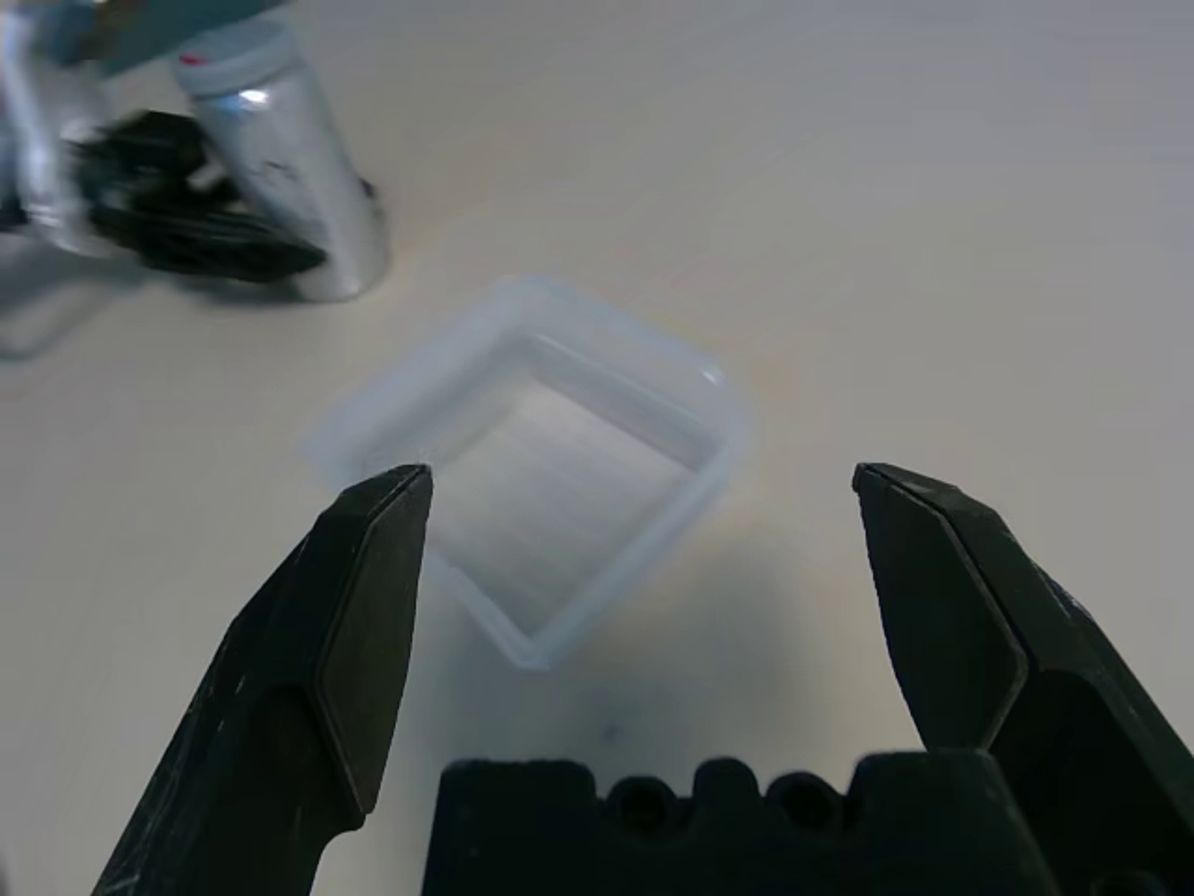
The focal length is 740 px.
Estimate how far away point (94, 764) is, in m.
0.205
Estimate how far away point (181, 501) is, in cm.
27.4
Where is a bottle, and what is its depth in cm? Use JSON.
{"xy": [258, 103], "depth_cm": 30.0}
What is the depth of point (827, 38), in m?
0.454
